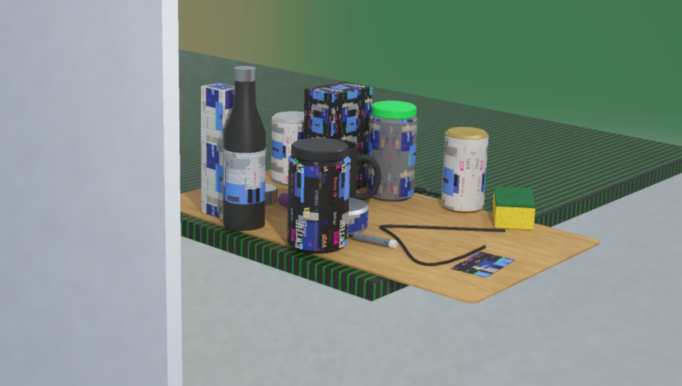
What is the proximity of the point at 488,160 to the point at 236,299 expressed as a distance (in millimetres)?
1980

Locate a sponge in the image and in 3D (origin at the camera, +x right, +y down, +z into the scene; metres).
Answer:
(513, 208), at (0.252, 0.023, 1.694)

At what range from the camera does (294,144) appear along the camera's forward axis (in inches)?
61.77

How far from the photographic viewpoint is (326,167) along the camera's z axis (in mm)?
1538

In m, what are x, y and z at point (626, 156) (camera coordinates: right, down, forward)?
(0.530, -0.068, 2.155)

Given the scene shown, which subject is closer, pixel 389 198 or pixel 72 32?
pixel 72 32

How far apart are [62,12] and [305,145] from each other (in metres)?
0.438

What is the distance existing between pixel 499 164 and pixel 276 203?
1.569 ft

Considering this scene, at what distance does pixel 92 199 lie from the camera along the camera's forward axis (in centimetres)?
125.2

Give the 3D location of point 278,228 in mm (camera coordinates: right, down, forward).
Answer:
(-90, 52, 1677)

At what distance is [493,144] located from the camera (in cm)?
221.6

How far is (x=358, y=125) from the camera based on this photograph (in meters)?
1.849

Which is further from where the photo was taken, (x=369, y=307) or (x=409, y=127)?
(x=369, y=307)

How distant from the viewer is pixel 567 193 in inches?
75.04

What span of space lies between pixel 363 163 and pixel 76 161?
70.1cm

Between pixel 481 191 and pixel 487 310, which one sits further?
pixel 487 310

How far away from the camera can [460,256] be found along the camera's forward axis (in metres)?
1.570

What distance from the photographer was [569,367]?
11.410 ft
